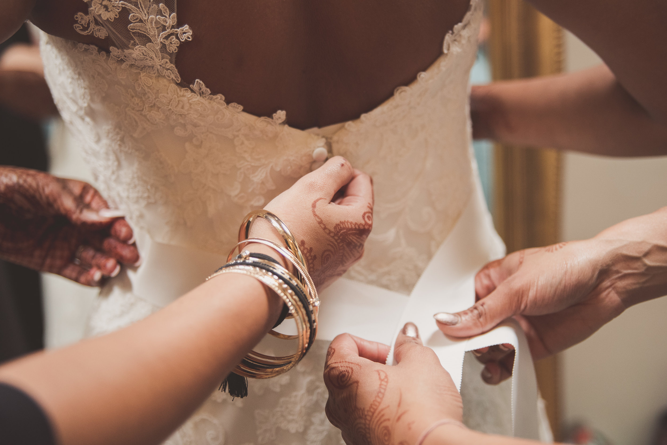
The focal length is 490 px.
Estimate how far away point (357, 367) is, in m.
0.283
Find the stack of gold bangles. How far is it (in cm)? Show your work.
Pixel: (283, 287)
Edges: (269, 212), (279, 373)
Size in the image = √((279 - 269)² + (373 - 212)²) = 161 px
Real size ≈ 8.5 cm
Distance = focal length · real size / size in the image = 490 · 8.5 / 161 = 25.9 cm
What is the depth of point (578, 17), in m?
0.334
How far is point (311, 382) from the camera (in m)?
0.339
